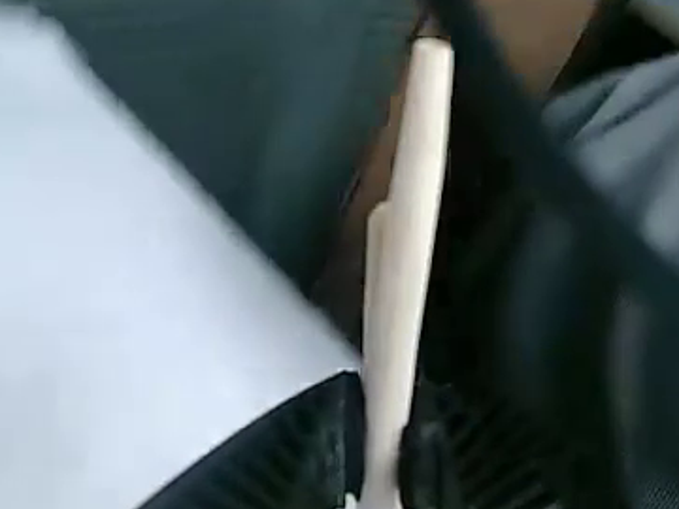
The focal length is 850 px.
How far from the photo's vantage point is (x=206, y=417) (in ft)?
1.689

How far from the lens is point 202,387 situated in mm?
529

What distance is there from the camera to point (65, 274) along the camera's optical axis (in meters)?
0.558

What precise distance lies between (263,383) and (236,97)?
1.482 ft

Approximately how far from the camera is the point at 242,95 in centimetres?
92.1

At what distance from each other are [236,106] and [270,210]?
151mm

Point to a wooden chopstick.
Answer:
(406, 202)

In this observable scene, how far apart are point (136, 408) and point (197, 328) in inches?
2.87

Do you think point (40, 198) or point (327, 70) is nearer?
point (40, 198)

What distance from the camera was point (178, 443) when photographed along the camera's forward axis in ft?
1.625

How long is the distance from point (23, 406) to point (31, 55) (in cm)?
32.8

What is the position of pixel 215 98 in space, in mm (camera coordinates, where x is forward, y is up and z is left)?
(902, 161, 127)

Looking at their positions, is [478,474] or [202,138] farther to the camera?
[202,138]

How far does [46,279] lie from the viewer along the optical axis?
1.809ft

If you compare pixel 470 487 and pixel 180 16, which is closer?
pixel 470 487

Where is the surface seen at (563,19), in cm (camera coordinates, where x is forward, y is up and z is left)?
(117.7, 32.7, -31.1)

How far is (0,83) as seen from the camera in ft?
2.166

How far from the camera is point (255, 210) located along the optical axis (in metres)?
1.019
